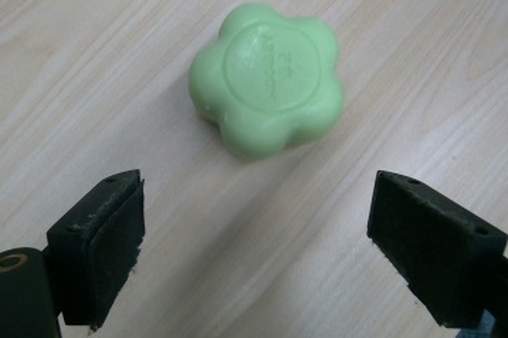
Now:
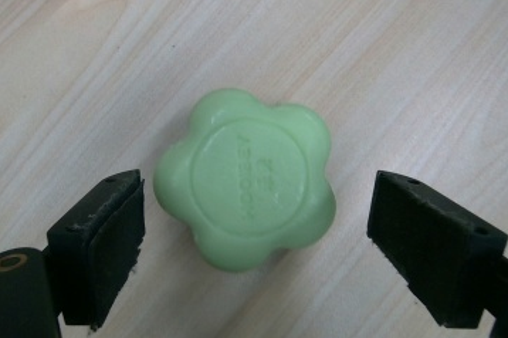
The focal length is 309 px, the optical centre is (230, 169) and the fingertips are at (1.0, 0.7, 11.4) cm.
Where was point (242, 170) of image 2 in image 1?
[266, 61]
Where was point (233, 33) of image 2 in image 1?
out of view
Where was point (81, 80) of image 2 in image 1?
[124, 14]
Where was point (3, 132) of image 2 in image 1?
[52, 56]
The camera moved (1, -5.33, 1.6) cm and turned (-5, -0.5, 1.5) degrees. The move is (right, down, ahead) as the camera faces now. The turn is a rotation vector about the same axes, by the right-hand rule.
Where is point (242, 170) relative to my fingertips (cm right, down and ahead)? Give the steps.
Match in image 1: (266, 61)
Lens distortion: small
Corrected for the turn = (266, 61) rotated by (5, 0.5, -1.5) degrees = (267, 29)
Parallax in y = 29 - 170 = -141 px
Pixels from centre = 29 - 169 = -140 px
Depth = (focal length * move down - pixels from centre * move ahead) / parallax = (309 * (-5.33) - (-140) * 1.6) / (-141) = (-1646.97 - (-224)) / (-141) = -1422.97 / (-141) = 10.1 cm
Right of the camera = (x - centre x) * depth / focal length = (242 - 230) * 10.1 / 309 = 0.4 cm
Down from the camera = (y - centre y) * depth / focal length = (170 - 169) * 10.1 / 309 = 0.0 cm
Offset = (right, down, depth) - fingertips = (0.4, 0.0, 10.1) - (1.0, 0.7, 11.4) = (-0.6, -0.7, -1.3) cm
Between the fingers? maybe
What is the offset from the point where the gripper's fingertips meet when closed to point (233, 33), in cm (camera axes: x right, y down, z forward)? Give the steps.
Match in image 1: out of view, so can't triangulate
Depth ≈ 14.0 cm
Right of the camera = (x - centre x) * depth / focal length = (233 - 230) * 14.0 / 309 = 0.1 cm
Down from the camera = (y - centre y) * depth / focal length = (33 - 169) * 14.0 / 309 = -6.2 cm
Offset = (right, down, depth) - fingertips = (0.1, -6.2, 14.0) - (1.0, 0.7, 11.4) = (-0.9, -6.9, 2.6) cm
Between the fingers? no
